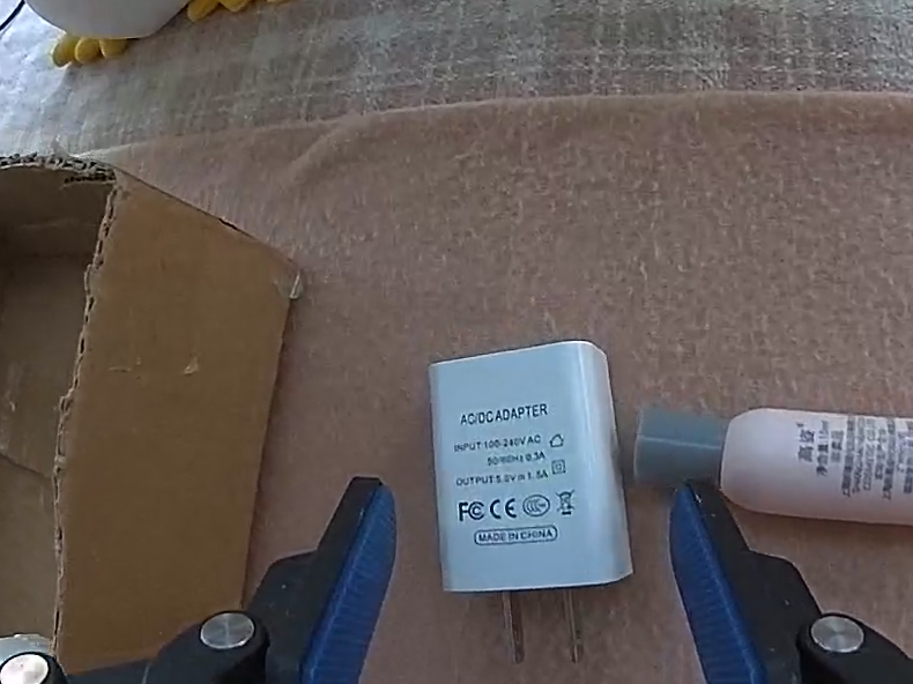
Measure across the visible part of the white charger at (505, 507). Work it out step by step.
Real span: about 3.6 cm
Endpoints: (438, 516), (622, 494)
Span in the image = sqrt((622 - 438)^2 + (516 - 494)^2) = 185 px
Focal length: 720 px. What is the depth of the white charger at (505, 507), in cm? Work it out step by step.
Depth = focal length * real span / span in the image = 720 * 3.6 / 185 = 14.0 cm
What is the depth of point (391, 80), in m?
0.20
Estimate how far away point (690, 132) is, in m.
0.16
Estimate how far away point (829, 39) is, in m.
0.15
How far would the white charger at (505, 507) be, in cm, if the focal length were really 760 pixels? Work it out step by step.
Depth = focal length * real span / span in the image = 760 * 3.6 / 185 = 14.8 cm
